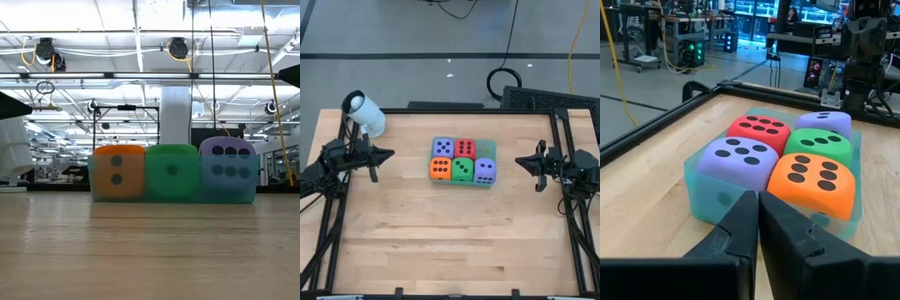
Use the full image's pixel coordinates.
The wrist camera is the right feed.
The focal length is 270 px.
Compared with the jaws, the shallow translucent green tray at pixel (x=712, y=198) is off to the left.
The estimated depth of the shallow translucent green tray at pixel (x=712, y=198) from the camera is 290 millimeters.
